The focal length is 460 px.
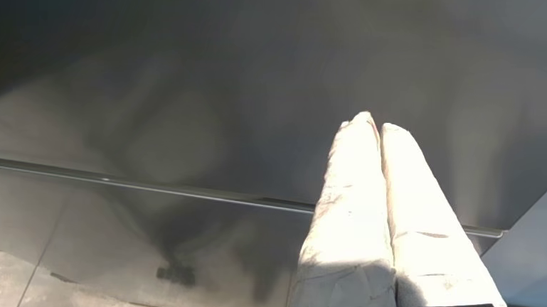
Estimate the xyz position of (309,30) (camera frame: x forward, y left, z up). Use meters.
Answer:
(0.212, -0.017, 0.056)

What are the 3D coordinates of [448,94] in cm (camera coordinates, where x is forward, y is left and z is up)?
(22.5, -8.9, 3.0)

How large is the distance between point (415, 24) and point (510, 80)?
0.185 feet

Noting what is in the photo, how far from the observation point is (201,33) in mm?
231

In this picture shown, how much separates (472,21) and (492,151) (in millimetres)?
100

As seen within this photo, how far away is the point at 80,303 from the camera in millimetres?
1023

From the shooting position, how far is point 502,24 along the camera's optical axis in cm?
18.2

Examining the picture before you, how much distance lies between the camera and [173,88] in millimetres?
275

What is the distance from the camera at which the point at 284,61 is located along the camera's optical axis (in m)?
0.23

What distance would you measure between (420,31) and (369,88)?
0.151 ft

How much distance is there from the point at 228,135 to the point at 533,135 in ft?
0.60

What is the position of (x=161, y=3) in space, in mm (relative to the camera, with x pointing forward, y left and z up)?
(221, 50, 69)

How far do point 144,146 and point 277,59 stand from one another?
0.497ft

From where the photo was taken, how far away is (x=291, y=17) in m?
0.21

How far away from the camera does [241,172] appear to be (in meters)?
0.35

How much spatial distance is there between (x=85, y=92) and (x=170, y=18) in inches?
4.10

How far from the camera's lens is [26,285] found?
3.451ft

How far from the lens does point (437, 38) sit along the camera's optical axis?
19.6cm
